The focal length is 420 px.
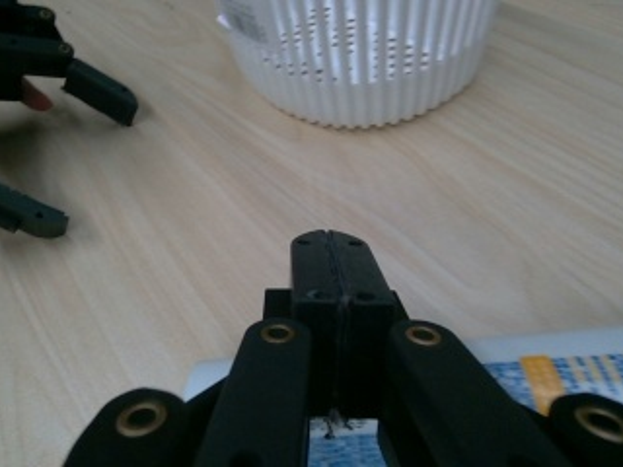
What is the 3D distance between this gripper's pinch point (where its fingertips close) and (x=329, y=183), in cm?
9.8

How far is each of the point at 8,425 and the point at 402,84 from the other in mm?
218

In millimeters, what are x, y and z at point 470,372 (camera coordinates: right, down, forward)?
(23, 20, 63)

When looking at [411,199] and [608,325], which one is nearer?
[608,325]

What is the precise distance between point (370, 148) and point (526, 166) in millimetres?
70

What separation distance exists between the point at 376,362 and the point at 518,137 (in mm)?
169

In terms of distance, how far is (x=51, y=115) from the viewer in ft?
0.882

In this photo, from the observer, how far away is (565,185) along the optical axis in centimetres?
18.8

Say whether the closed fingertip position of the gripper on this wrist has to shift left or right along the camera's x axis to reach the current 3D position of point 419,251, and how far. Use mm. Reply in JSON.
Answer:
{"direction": "right", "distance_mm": 43}

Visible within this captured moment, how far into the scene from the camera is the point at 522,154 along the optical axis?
0.200m

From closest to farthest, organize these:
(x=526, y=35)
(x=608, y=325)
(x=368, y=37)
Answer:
(x=608, y=325) < (x=368, y=37) < (x=526, y=35)

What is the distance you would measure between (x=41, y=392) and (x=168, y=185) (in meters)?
0.111

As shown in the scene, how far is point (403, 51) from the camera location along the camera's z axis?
18.1 centimetres

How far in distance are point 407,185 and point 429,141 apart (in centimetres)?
3.0

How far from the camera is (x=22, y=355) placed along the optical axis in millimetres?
175

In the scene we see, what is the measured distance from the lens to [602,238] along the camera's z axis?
0.173 meters

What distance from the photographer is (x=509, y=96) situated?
222mm

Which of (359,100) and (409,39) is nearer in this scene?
(409,39)

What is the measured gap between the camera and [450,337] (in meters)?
0.072

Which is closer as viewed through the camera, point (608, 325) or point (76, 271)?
point (608, 325)

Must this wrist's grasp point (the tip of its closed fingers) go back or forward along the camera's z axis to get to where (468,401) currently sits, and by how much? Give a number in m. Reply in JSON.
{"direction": "back", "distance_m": 0.055}

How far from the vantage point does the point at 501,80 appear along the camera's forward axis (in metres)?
0.229

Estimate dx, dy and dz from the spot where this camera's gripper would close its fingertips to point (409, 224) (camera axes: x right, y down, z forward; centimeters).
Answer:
(4.1, -1.0, 7.4)

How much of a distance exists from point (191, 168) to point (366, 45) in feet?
0.353

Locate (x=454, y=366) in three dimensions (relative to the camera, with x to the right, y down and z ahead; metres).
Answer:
(0.021, 0.020, 0.065)

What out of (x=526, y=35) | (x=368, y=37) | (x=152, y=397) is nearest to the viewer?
(x=152, y=397)

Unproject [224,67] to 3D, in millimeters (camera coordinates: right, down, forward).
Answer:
(-56, -108, 270)
